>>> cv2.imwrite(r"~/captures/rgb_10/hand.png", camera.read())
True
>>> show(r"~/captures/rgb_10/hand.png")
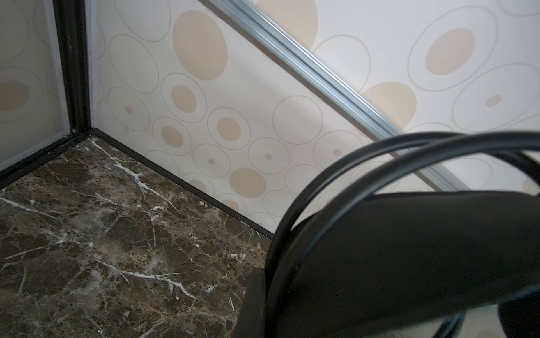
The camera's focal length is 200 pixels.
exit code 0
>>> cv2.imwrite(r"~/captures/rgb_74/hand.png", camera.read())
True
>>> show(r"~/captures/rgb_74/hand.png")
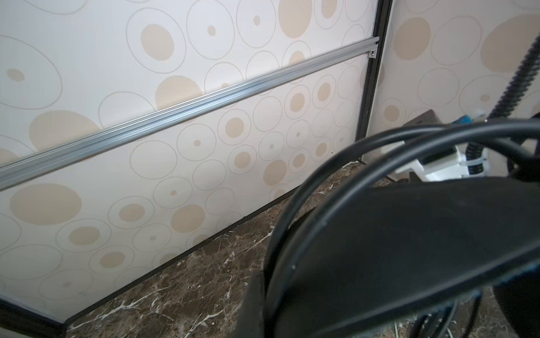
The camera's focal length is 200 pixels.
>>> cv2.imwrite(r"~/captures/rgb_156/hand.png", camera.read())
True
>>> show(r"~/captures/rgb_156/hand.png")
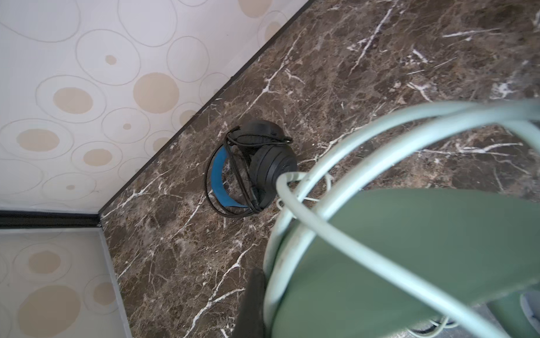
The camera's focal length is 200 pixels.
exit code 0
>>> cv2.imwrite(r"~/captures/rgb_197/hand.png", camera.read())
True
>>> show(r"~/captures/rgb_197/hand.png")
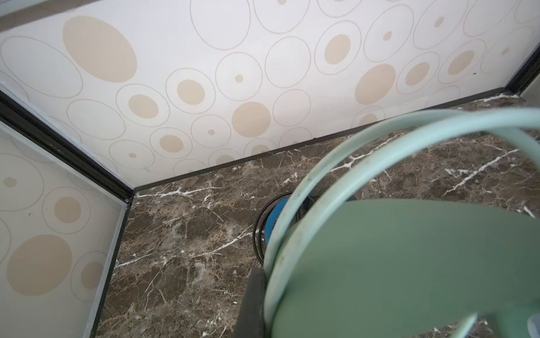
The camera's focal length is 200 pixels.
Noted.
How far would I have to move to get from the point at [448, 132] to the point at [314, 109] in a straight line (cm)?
49.8 centimeters
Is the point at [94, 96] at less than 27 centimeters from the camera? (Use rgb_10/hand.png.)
no
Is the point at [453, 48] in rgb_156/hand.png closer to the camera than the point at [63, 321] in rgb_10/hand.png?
no
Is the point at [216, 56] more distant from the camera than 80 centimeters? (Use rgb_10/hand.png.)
no
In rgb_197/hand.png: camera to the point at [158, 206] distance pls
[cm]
53.2 centimeters
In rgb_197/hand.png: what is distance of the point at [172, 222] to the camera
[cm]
49.6 centimeters
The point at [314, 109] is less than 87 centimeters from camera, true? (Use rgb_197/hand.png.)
yes
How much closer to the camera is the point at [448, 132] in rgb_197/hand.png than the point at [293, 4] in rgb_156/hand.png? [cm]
47.4 centimeters
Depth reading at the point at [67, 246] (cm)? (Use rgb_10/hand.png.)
34.6 centimeters
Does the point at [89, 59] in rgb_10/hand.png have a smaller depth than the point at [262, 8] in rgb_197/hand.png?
no
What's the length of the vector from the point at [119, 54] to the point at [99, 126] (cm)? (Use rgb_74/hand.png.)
14.3 centimeters
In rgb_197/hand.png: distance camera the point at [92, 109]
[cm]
41.8 centimeters
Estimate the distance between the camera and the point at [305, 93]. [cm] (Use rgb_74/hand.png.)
63.0 centimeters
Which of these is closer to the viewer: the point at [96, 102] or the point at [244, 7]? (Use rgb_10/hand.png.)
the point at [244, 7]
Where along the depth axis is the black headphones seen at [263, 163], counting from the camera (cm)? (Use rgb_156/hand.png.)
34.7 centimeters
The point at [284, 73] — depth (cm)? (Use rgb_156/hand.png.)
49.3 centimeters
